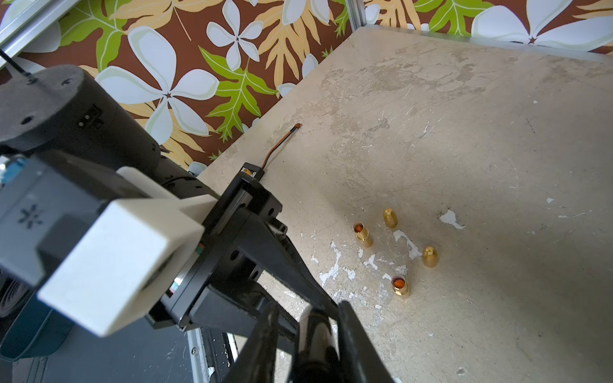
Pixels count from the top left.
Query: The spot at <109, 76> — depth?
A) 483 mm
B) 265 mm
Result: A)
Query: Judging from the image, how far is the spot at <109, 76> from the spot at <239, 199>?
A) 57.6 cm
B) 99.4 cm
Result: A)
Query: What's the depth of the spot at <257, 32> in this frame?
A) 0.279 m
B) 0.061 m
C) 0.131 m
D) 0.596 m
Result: D)
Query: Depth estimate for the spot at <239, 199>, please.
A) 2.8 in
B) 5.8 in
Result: B)
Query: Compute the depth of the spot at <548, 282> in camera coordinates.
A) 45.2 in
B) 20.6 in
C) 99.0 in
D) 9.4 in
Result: D)
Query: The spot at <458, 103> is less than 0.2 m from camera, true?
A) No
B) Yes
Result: A)
